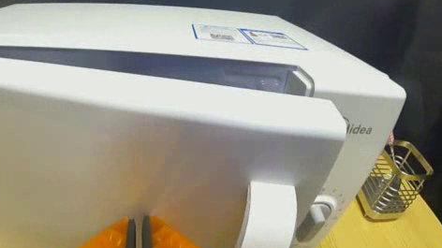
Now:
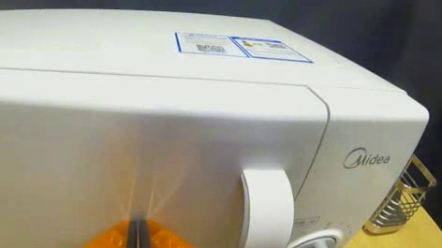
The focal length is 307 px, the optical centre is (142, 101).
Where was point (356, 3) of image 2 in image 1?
[363, 2]
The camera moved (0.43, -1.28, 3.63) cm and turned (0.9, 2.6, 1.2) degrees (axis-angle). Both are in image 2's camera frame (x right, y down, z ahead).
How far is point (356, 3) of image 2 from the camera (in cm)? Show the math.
In image 1: (363, 2)
Lens distortion: too large to triangulate
Depth by eye ~ 49.5 cm
